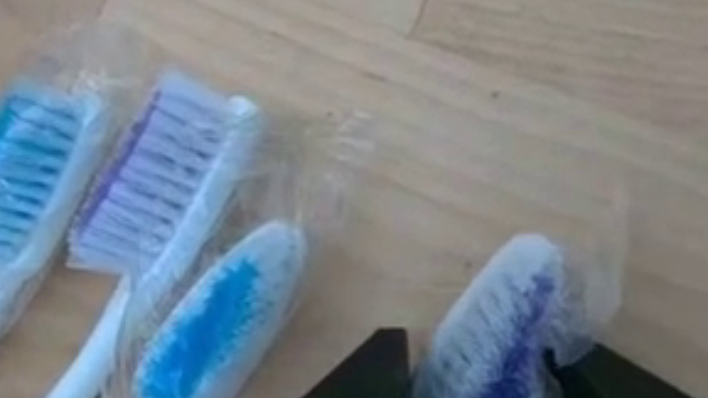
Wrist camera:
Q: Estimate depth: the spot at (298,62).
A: ~12.3 cm
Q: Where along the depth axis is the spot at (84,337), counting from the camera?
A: ~12.9 cm
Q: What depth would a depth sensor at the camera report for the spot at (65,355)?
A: ~13.0 cm
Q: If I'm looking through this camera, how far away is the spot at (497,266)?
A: ~10.9 cm
